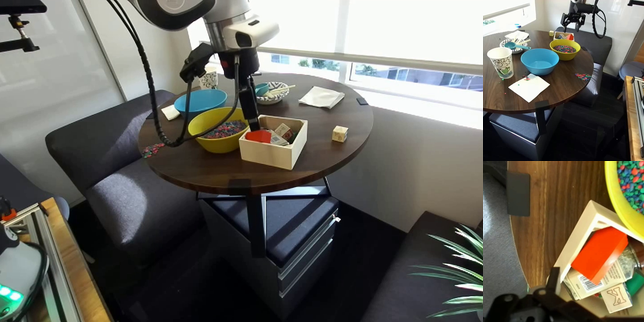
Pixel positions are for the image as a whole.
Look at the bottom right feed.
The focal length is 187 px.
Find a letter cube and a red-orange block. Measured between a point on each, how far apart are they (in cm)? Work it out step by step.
Letter cube: at (616, 299), depth ≈ 23.0 cm
Red-orange block: at (600, 253), depth ≈ 19.1 cm
Offset across the image ≈ 6.2 cm
Depth offset = 23.0 − 19.1 = 3.9 cm
Total distance = √(offset across the image² + depth offset²) = √(6.2² + 3.9²) = 7.3 cm
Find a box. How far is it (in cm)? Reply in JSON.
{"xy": [579, 233], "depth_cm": 21.3}
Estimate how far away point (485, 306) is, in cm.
113.1
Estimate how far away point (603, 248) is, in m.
0.192
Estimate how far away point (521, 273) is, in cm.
102.0
